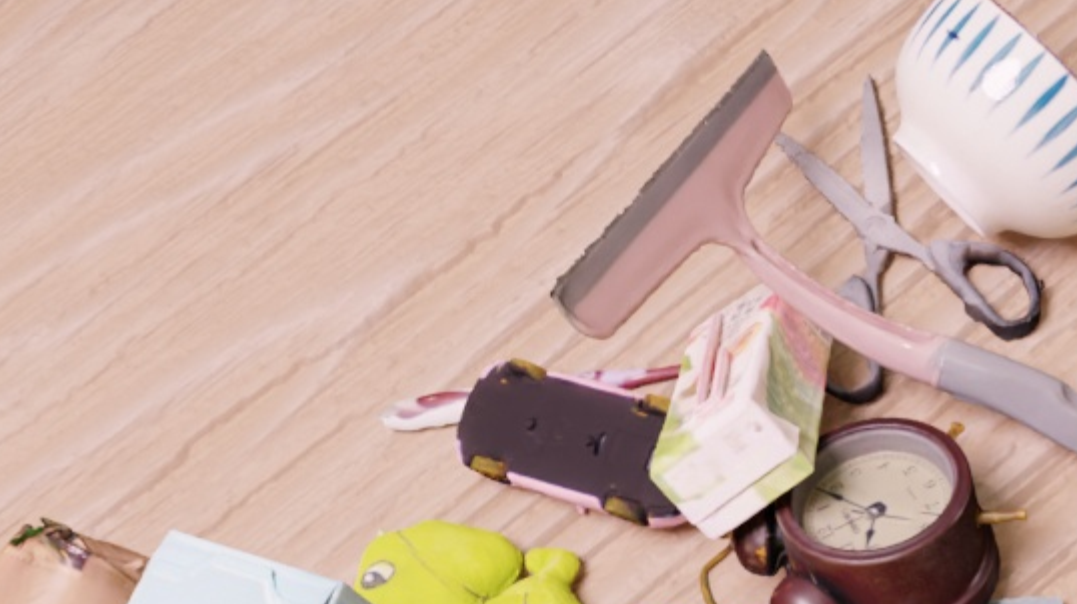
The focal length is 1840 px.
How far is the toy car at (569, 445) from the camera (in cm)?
77.7
